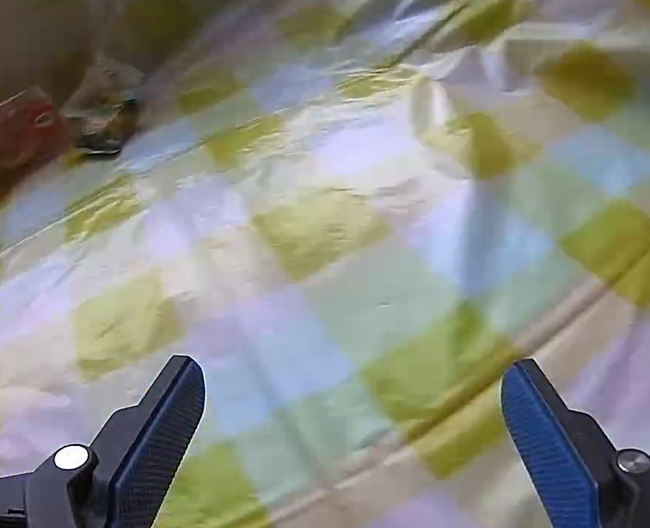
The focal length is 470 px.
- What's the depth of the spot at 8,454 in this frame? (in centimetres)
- 17.3 centimetres
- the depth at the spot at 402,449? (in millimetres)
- 155 millimetres
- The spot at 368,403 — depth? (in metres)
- 0.170 metres
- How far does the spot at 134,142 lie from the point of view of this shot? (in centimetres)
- 35.5 centimetres
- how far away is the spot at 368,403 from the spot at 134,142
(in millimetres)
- 293 millimetres
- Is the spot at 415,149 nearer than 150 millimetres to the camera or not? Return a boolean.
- false
